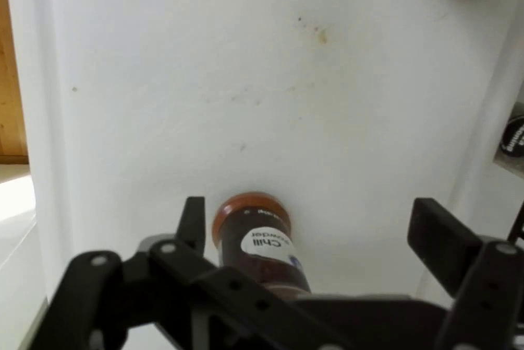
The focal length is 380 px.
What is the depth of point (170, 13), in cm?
19.3
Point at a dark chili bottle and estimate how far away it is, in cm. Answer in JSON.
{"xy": [251, 223], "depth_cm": 20.3}
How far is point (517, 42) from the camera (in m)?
0.215
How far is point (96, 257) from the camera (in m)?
0.106
